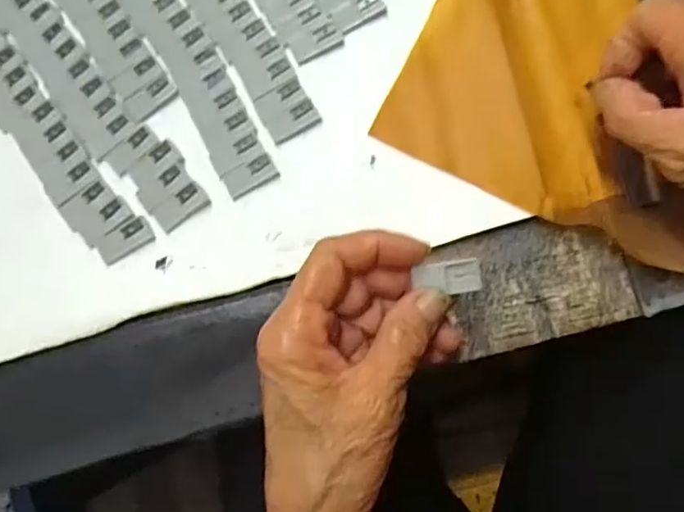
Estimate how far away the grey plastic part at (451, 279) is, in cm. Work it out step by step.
Edge pixels: (411, 283), (481, 274)
Real size ≈ 2.9 cm
Apparent size = √((481 - 411)² + (283 - 274)²) = 71 px
Focal length ≈ 560 px
Depth = focal length · real size / apparent size = 560 · 2.9 / 71 = 22.9 cm
